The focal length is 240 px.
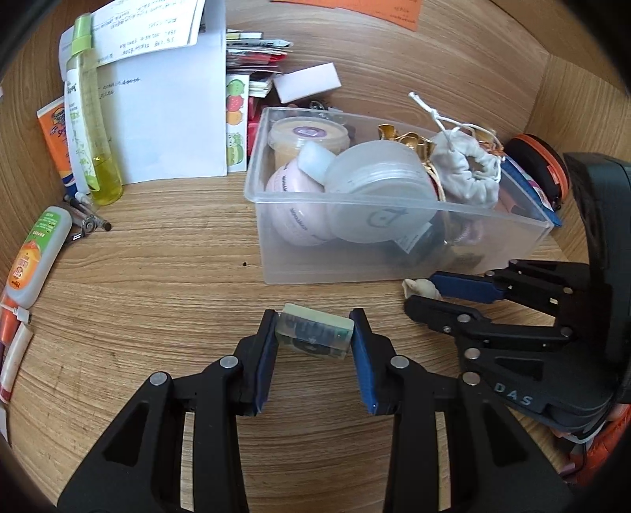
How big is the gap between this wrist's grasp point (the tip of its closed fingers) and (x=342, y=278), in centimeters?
4.1

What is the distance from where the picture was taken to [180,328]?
126mm

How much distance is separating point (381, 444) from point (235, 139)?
0.918 feet

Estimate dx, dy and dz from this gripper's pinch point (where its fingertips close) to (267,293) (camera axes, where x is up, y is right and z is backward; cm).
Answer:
(1.0, -3.1, -2.4)

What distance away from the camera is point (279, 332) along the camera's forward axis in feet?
0.35

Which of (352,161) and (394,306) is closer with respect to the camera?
(352,161)

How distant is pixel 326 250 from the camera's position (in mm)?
138

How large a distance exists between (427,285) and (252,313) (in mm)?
119

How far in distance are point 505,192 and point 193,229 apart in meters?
0.31

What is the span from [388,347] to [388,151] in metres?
0.09

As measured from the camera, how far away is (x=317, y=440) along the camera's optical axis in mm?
97

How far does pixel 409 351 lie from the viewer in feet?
0.45

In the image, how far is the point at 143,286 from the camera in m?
0.14

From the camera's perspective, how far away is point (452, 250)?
15.5 centimetres

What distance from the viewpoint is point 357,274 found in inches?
6.35

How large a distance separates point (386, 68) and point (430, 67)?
0.08 metres

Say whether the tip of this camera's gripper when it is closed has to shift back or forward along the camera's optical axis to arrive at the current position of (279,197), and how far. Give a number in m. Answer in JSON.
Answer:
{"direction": "back", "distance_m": 0.029}

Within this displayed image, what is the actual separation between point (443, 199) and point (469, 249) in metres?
0.05

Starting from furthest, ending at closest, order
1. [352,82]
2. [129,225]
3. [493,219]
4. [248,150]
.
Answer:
[352,82], [248,150], [129,225], [493,219]

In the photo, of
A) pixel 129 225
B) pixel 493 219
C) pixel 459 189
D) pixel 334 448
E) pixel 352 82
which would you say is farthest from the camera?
pixel 352 82

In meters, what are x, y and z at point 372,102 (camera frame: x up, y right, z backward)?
(0.230, 0.086, -0.307)

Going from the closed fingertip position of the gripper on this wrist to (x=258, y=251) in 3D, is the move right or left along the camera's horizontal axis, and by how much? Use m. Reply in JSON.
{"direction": "left", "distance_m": 0.042}

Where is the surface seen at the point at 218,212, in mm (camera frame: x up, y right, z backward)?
(38, -86, -201)

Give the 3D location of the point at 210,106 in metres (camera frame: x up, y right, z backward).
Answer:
(0.141, -0.100, -0.183)

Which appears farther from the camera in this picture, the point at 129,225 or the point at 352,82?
the point at 352,82

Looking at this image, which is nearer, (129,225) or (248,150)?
(129,225)

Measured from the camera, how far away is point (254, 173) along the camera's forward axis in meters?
0.11
